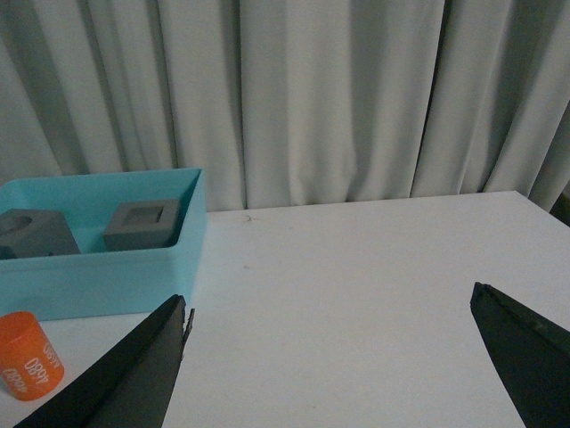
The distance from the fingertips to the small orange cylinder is 372 mm.
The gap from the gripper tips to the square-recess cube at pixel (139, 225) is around 440 mm.
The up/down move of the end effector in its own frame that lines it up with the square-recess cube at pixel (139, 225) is 183 mm down.
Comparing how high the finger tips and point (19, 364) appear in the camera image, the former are higher.
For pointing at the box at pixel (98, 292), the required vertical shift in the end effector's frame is down.
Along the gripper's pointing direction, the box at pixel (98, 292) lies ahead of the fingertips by 254 mm.
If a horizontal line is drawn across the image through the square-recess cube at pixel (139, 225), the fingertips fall below it.
